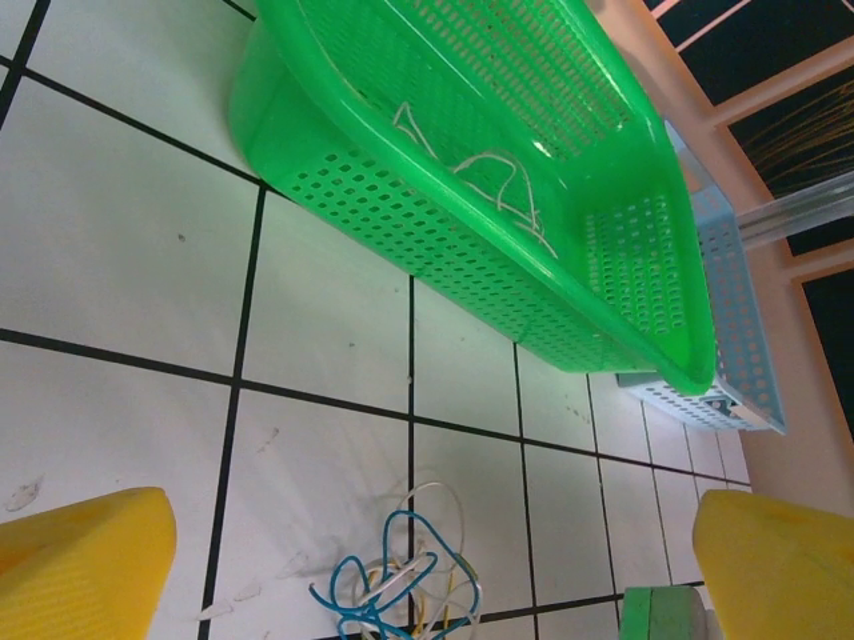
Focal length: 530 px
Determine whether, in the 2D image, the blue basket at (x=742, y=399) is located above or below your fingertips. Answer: Above.
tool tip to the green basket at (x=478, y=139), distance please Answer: 36.2 cm.
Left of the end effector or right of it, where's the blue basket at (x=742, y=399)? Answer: Right.
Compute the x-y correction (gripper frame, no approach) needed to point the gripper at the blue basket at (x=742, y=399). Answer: 26.6 cm to the right / 18.2 cm down.
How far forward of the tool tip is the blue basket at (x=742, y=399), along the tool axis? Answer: 30.1 cm.
